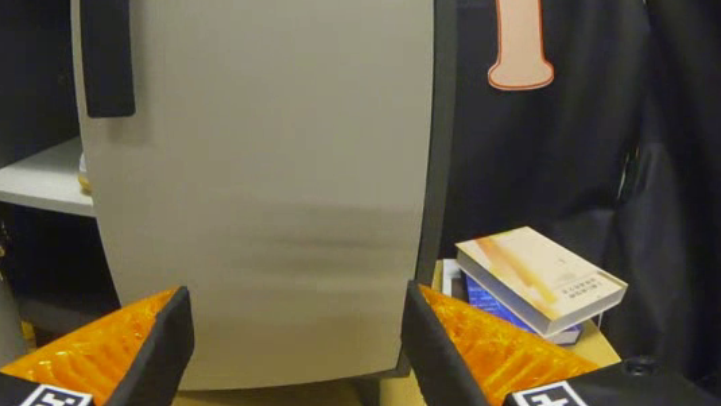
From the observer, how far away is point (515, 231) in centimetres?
77.5

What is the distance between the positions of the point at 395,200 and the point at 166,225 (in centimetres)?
16.3

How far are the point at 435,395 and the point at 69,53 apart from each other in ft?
2.24

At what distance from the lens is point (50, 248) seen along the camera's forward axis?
49.3 centimetres

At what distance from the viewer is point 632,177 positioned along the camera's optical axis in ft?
2.85

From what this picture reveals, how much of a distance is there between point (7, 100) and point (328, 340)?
491 mm

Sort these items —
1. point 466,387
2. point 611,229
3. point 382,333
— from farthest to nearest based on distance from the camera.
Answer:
point 611,229 → point 382,333 → point 466,387

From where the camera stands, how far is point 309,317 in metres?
0.34

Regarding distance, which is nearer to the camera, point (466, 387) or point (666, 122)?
point (466, 387)

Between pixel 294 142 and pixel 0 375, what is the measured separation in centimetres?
23.3

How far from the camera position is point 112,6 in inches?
7.47

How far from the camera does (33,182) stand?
0.38m

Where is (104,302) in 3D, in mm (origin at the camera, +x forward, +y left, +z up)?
(461, 308, -159)

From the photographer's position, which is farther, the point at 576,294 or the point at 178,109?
the point at 576,294

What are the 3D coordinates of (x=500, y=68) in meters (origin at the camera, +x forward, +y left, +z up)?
(0.795, -0.290, 0.291)

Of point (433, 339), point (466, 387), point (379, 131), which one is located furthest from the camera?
point (379, 131)

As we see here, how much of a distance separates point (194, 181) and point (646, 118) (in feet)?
3.15

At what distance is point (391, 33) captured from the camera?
0.851ft

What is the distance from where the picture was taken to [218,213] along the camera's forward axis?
283 mm

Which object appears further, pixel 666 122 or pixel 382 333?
pixel 666 122

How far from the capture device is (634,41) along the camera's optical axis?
29.69 inches

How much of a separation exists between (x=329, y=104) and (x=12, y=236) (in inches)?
17.86

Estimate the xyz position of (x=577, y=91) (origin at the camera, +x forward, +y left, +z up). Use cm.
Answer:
(83.8, -48.8, 25.0)
